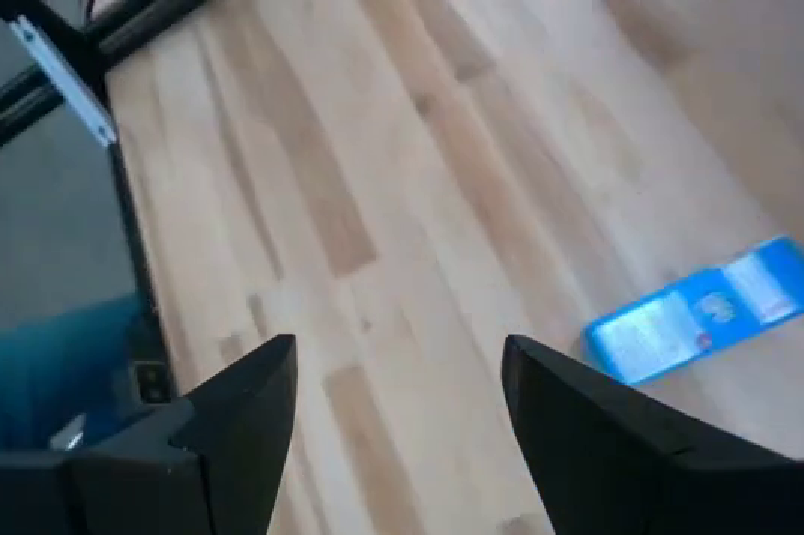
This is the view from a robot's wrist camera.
Q: Camera view: the blue cereal box at [714, 308] left or right of the gripper? Reply in plain English.
A: The answer is right.
Q: Question for the scene: gripper goes 10 inches ahead in its facing direction — is the blue cereal box at [714, 308] still beyond it?
A: No
